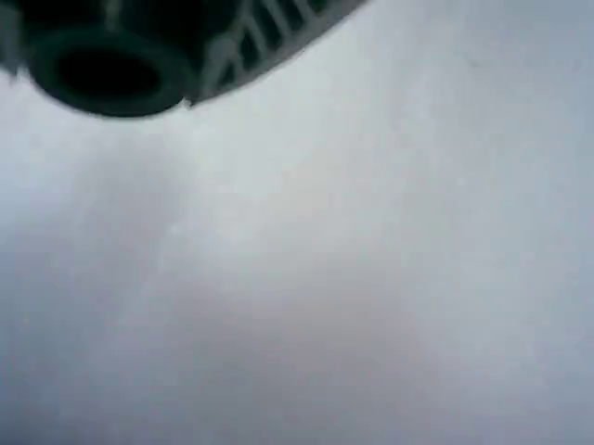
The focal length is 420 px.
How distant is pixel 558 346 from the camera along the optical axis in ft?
0.615

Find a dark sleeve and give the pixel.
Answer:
(103, 75)

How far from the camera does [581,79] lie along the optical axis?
0.483 feet

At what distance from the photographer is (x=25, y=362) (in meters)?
0.201

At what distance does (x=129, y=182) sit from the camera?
0.165 m

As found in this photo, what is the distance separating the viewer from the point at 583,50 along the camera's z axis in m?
0.144

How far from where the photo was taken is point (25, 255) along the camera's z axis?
17.9 cm

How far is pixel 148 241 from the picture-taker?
0.573ft
